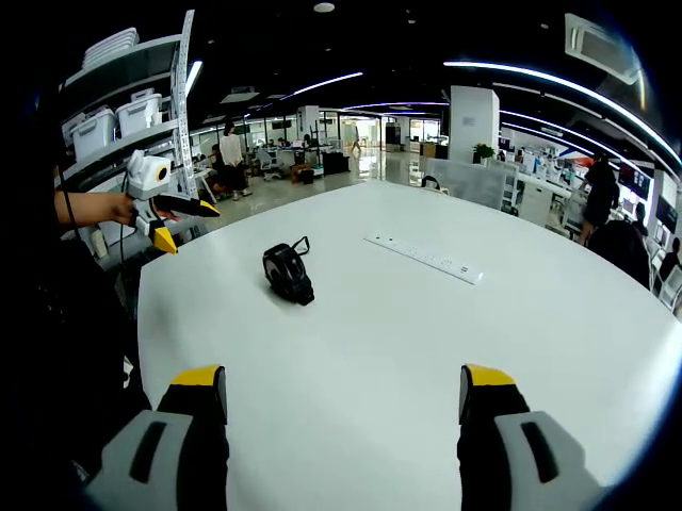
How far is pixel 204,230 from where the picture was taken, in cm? 101.5 centimetres
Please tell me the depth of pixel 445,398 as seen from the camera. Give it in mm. 214 millimetres
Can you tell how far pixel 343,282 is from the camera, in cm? 42.0 centimetres
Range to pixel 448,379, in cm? 23.6 centimetres
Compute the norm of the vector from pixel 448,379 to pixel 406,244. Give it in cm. 36.0 centimetres
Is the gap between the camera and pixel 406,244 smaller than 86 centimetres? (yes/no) yes
